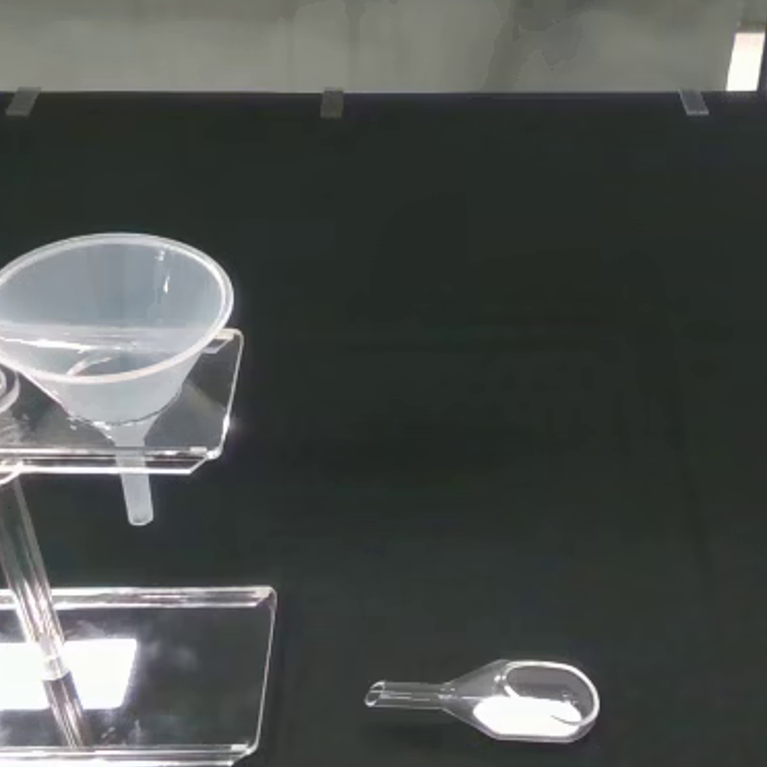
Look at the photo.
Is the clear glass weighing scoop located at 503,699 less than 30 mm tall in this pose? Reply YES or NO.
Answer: YES.
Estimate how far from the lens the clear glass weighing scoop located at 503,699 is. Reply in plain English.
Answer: The distance between the lens and the clear glass weighing scoop located at 503,699 is 583 mm.
